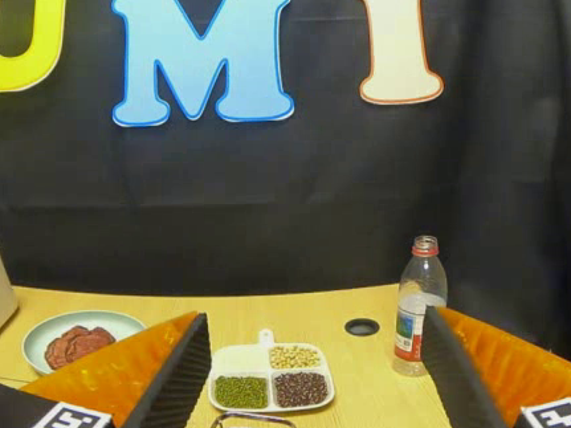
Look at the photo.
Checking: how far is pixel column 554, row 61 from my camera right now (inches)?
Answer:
25.4
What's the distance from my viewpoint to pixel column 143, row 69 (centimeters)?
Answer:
71.3
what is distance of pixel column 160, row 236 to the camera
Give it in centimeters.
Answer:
79.7
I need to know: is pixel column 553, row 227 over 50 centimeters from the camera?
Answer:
Yep.
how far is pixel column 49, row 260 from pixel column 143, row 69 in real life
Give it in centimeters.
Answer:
48.4
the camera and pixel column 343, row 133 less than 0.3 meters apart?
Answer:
Nope.
